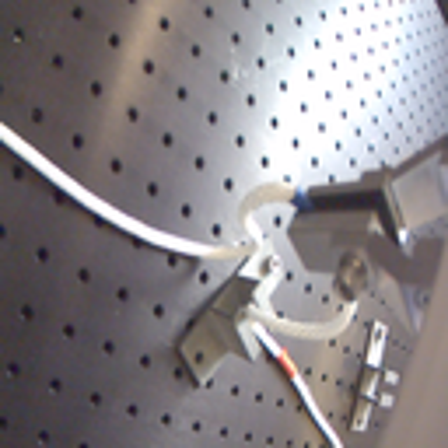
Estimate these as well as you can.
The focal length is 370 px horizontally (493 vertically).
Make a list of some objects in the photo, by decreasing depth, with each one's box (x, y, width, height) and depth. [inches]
1. metal angle bracket: [350, 322, 49, 108], 13.8 in
2. white cable: [252, 322, 91, 126], 10.4 in
3. metal angle bracket: [178, 238, 106, 147], 9.2 in
4. white cable: [0, 122, 294, 137], 7.2 in

